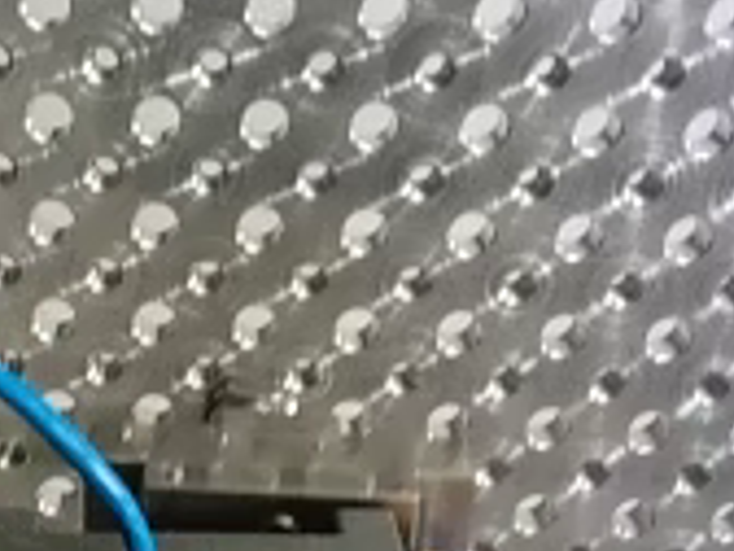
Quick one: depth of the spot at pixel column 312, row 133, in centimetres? 24.8 cm
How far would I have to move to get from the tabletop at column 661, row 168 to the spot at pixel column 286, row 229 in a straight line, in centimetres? 7.0 cm
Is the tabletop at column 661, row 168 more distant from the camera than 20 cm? yep
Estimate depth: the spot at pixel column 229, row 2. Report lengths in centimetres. 23.9 cm
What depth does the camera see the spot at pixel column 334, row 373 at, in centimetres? 26.5 cm
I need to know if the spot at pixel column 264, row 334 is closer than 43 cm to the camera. yep
